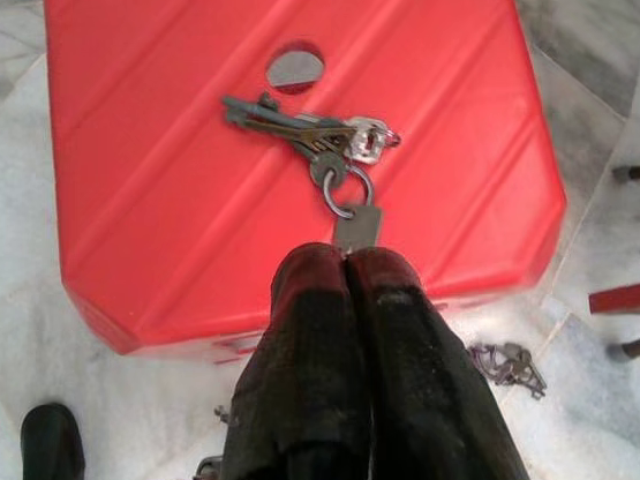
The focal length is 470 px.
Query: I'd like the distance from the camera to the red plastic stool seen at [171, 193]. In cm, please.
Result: about 23.7 cm
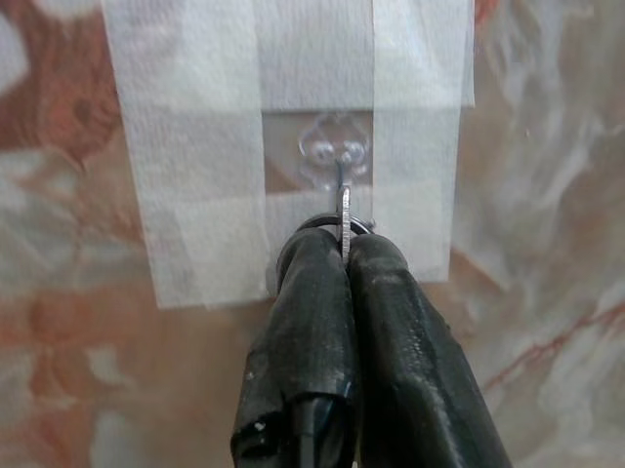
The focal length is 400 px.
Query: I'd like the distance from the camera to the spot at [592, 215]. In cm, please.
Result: about 17.2 cm
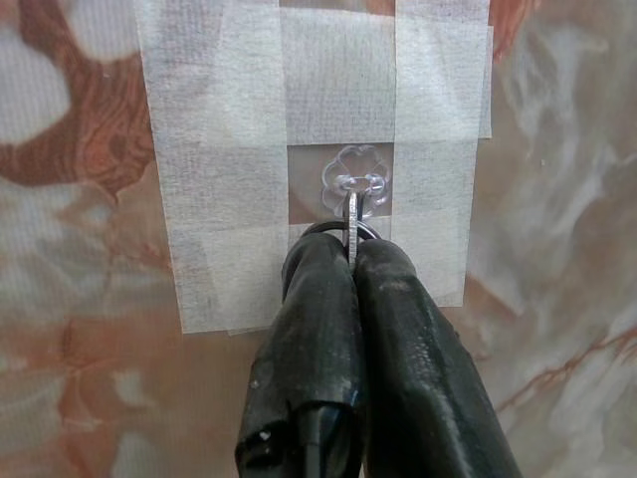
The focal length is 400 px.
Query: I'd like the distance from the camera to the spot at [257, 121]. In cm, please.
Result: about 10.8 cm
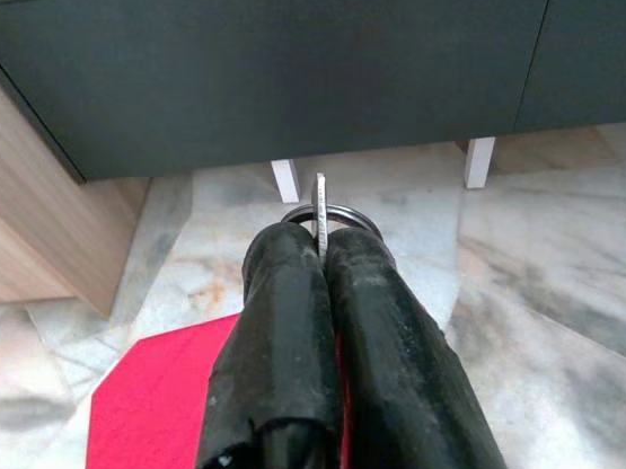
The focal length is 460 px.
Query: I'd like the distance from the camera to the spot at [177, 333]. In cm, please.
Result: about 35.6 cm
